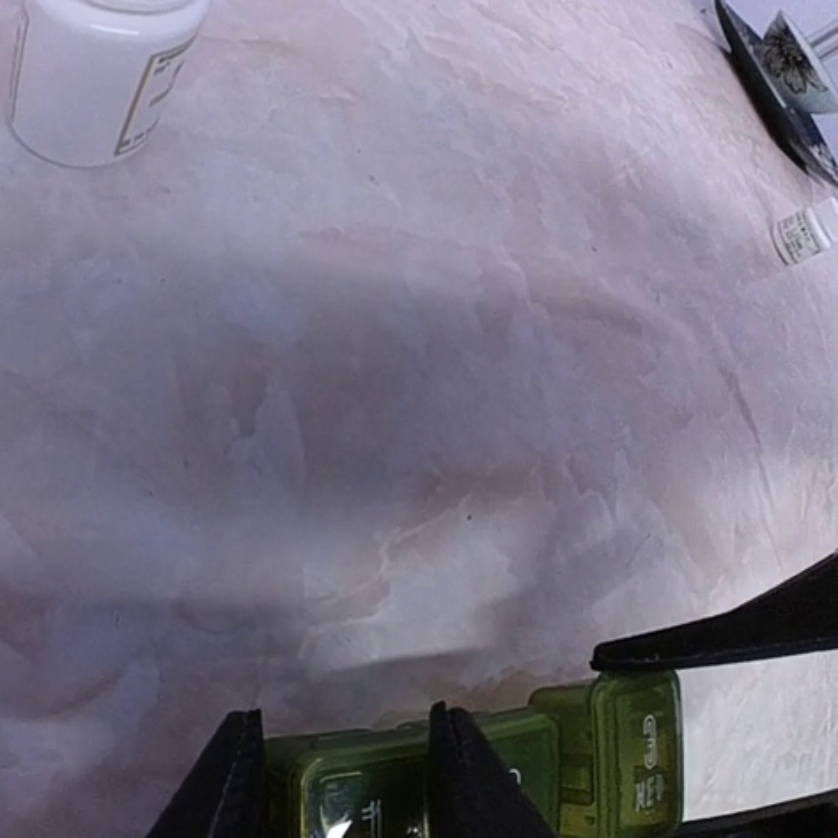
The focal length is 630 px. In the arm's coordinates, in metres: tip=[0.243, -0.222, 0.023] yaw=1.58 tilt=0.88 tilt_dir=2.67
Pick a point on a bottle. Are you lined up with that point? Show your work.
Bottle: at (98, 62)
Spot straight below the gripper: (346, 736)
Gap right in the picture ~ -0.053 m
Gap up in the picture ~ 0.106 m
Picture right, in the arm's axes = (cos(yaw), sin(yaw)) = (cos(1.58), sin(1.58)) = (-0.009, 1.000)
Picture up, in the arm's axes = (-sin(yaw), cos(yaw)) = (-1.000, -0.009)
Move = gap right * picture right + gap up * picture up = -0.053 * (-0.009, 1.000) + 0.106 * (-1.000, -0.009) = (-0.106, -0.054) m
New position = tip + move = (0.243, -0.222) + (-0.106, -0.054) = (0.137, -0.276) m
Distance to move = sqrt((-0.106)**2 + (-0.054)**2) = 0.119 m
Lined up (within 0.02 m)? 0.119 >= 0.02, so no
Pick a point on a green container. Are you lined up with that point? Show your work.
Green container: at (622, 721)
Spot straight below the gripper: (346, 736)
Gap right in the picture ~ 0.054 m
Gap up in the picture ~ -0.004 m
Picture right, in the arm's axes = (cos(yaw), sin(yaw)) = (cos(1.58), sin(1.58)) = (-0.009, 1.000)
Picture up, in the arm's axes = (-sin(yaw), cos(yaw)) = (-1.000, -0.009)
Move = gap right * picture right + gap up * picture up = 0.054 * (-0.009, 1.000) + (-0.004) * (-1.000, -0.009) = (0.004, 0.054) m
New position = tip + move = (0.243, -0.222) + (0.004, 0.054) = (0.247, -0.168) m
Distance to move = sqrt(0.004**2 + 0.054**2) = 0.054 m
Lined up (within 0.02 m)? 0.054 >= 0.02, so no
